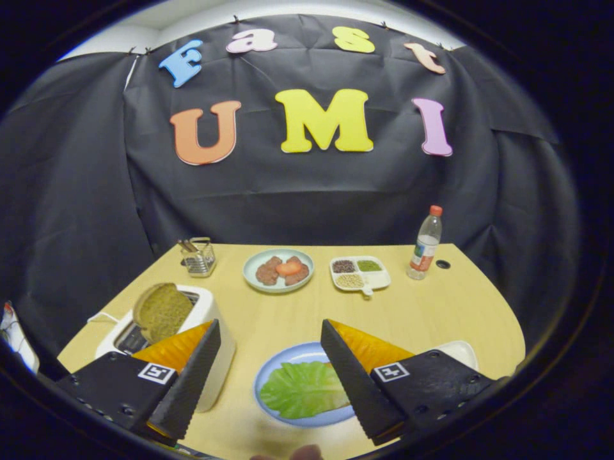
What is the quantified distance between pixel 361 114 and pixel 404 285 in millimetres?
708

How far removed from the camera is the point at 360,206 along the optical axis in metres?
0.801

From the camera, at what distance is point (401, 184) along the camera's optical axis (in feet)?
2.499

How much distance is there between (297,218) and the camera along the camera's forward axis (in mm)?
819

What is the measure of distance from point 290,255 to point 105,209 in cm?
83.2

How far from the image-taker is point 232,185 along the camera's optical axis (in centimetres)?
76.2

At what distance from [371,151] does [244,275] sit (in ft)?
2.243

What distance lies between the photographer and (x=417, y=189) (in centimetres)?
76.9

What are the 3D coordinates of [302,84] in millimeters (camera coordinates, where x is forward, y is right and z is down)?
(622, 15, -674)

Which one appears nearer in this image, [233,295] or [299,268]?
[233,295]

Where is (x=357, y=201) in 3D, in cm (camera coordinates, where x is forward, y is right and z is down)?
(79.3, 20.0, -12.8)

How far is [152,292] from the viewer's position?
0.183 meters

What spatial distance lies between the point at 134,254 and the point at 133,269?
8.8cm

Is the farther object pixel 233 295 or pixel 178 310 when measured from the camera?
pixel 233 295

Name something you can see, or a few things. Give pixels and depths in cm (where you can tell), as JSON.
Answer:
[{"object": "pale wooden desk", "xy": [437, 307], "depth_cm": 40.2}, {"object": "leafy greens", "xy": [303, 390]}, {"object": "white toaster", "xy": [204, 303], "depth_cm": 23.3}, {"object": "white tray", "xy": [460, 350]}, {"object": "white divided dish", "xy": [359, 273], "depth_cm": 54.7}, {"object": "blue plate", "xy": [268, 374], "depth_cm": 24.3}]

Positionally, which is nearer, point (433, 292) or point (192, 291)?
point (192, 291)

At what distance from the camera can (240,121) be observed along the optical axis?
0.681 meters

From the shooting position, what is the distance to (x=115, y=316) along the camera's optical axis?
0.304 metres
